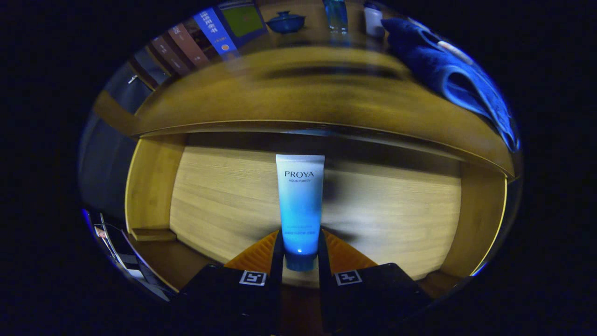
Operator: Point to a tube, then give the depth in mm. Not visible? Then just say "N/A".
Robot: (300,205), 113 millimeters
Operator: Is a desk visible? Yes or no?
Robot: Yes
